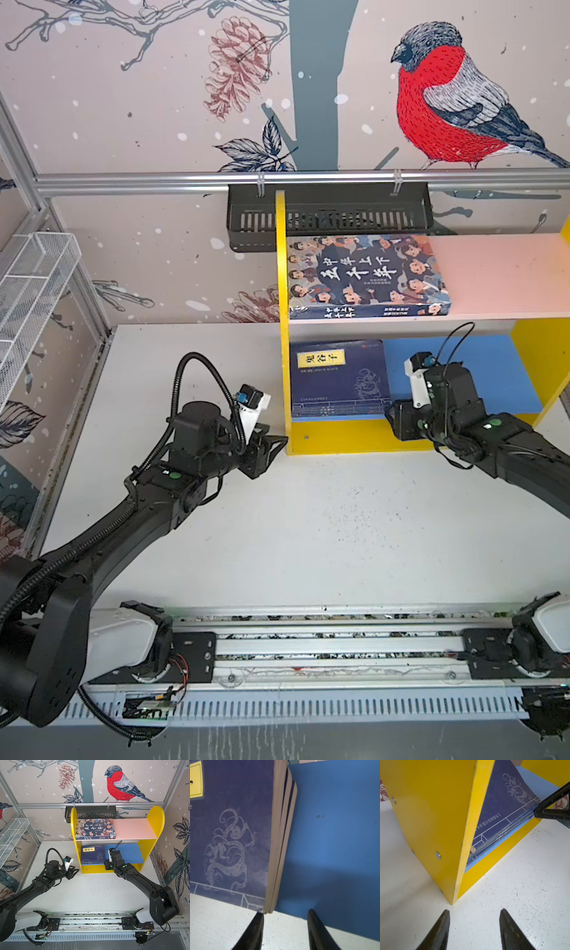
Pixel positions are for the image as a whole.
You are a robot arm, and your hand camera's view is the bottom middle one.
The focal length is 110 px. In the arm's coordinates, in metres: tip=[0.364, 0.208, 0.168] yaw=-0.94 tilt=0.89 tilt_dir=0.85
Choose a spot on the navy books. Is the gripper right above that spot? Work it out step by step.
Navy books: at (208, 834)
Where the gripper would land: (289, 911)
Offset right in the image ≈ -0.062 m
Offset up in the image ≈ 0.065 m
Image right, in the arm's axes = (cos(yaw), sin(yaw)) = (cos(-0.94), sin(-0.94)) = (0.590, -0.808)
Image up, in the arm's axes = (-sin(yaw), cos(yaw)) = (0.808, 0.590)
Move = offset right × image right + offset up × image up = -0.062 × (0.590, -0.808) + 0.065 × (0.808, 0.590) = (0.016, 0.088) m
Goal = tip + move = (0.364, 0.208) + (0.016, 0.088) = (0.380, 0.296) m
Distance to move = √(0.016² + 0.088²) = 0.089 m
Lined up (within 0.02 m)? 0.089 ≥ 0.02, so no
